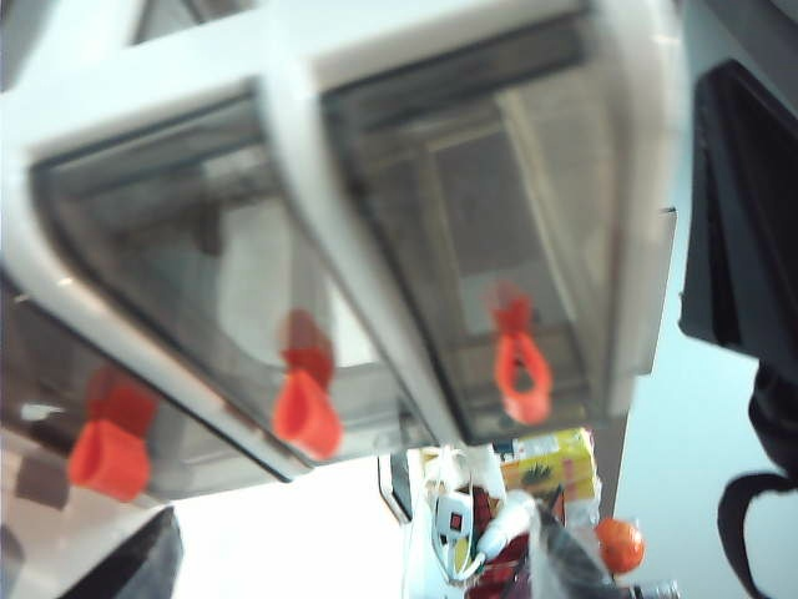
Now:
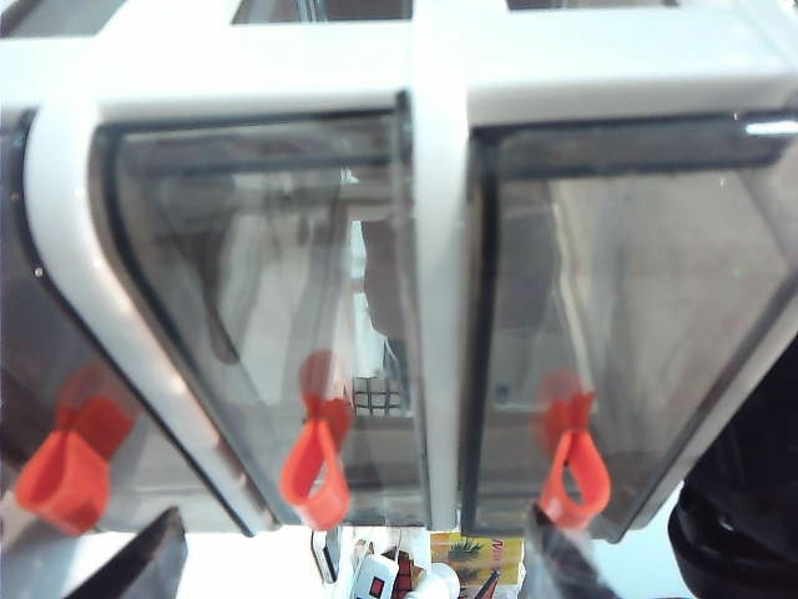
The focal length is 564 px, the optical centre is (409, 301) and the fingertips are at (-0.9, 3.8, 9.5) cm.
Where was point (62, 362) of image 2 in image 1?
[79, 366]
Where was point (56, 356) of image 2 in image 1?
[72, 362]
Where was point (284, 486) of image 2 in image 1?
[279, 426]
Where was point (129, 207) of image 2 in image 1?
[73, 228]
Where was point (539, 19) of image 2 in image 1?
out of view
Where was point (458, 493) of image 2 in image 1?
[445, 410]
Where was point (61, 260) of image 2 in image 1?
[34, 283]
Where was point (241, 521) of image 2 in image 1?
[272, 469]
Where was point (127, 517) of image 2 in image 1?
[185, 486]
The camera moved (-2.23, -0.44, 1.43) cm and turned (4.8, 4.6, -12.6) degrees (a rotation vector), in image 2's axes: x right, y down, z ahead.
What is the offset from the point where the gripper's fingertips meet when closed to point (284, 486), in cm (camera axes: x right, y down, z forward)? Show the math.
Match in image 1: (279, 426)
Lens distortion: small
Corrected for the turn = (279, 426) rotated by (-4.8, -4.6, 12.6) degrees = (197, 442)
Shift in x = 197 - 284 = -87 px
Pixels from centre = 197 - 409 = -212 px
Depth = (focal length * move right - pixels from centre * move ahead) / shift = (564 * (-2.23) - (-212) * 1.43) / (-87) = (-1257.72 - (-303.16)) / (-87) = -954.56 / (-87) = 11.0 cm
Right of the camera = (x - centre x) * depth / focal length = (284 - 409) * 11.0 / 564 = -2.4 cm
Down from the camera = (y - centre y) * depth / focal length = (486 - 301) * 11.0 / 564 = 3.6 cm
From the fingertips = (right, down, depth) - fingertips = (-2.4, 3.6, 11.0) - (-0.9, 3.8, 9.5) = (-1.5, -0.2, 1.5) cm
Would the fingertips close on that exact spot? maybe
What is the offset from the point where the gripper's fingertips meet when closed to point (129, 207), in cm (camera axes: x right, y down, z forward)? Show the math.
Match in image 1: (73, 228)
Lens distortion: small
Corrected for the turn = (73, 228) rotated by (-4.8, -4.6, 12.6) degrees = (34, 194)
Shift in x = 34 - 129 = -95 px
Pixels from centre = 34 - 409 = -375 px
Depth = (focal length * move right - pixels from centre * move ahead) / shift = (564 * (-2.23) - (-375) * 1.43) / (-95) = (-1257.72 - (-536.25)) / (-95) = -721.47 / (-95) = 7.6 cm
Right of the camera = (x - centre x) * depth / focal length = (129 - 409) * 7.6 / 564 = -3.8 cm
Down from the camera = (y - centre y) * depth / focal length = (207 - 301) * 7.6 / 564 = -1.3 cm
From the fingertips = (right, down, depth) - fingertips = (-3.8, -1.3, 7.6) - (-0.9, 3.8, 9.5) = (-2.9, -5.1, -1.9) cm
Would the fingertips close on that exact spot? no
